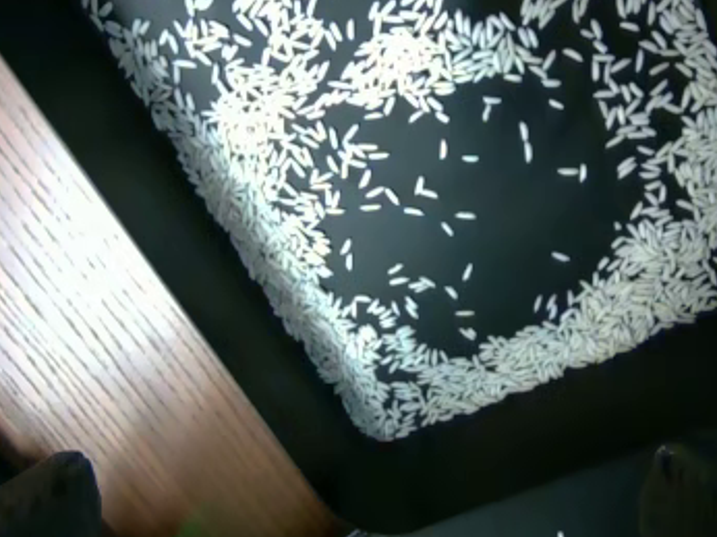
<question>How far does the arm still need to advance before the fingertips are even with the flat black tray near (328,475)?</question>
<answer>Approx. 4.3in.</answer>
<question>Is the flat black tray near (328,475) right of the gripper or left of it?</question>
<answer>Left.</answer>
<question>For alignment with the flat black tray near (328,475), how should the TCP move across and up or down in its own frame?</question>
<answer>0.6in to the left, 4.3in down.</answer>
